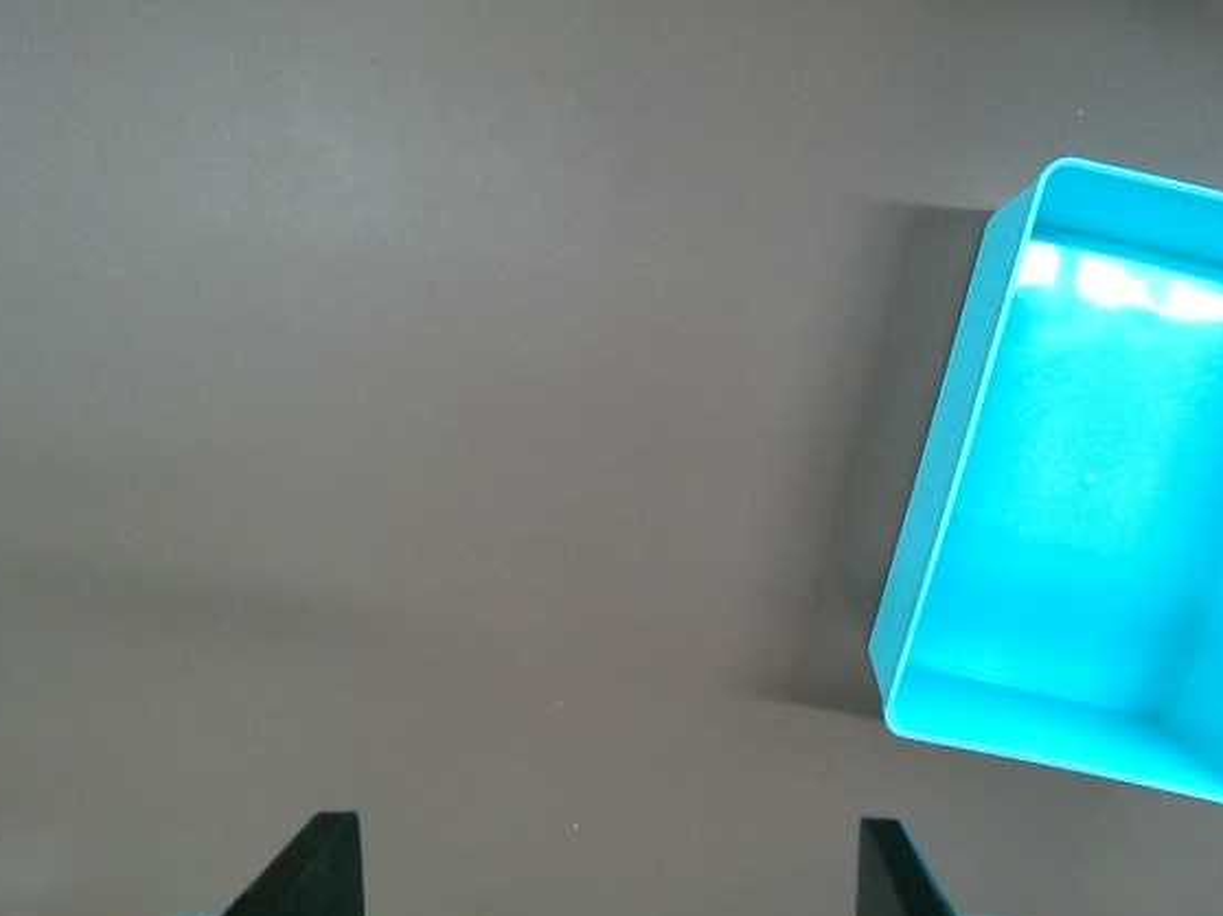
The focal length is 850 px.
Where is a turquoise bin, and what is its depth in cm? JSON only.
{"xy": [1123, 592], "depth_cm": 56.8}
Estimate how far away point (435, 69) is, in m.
0.509
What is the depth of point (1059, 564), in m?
0.565
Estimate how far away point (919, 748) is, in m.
0.599
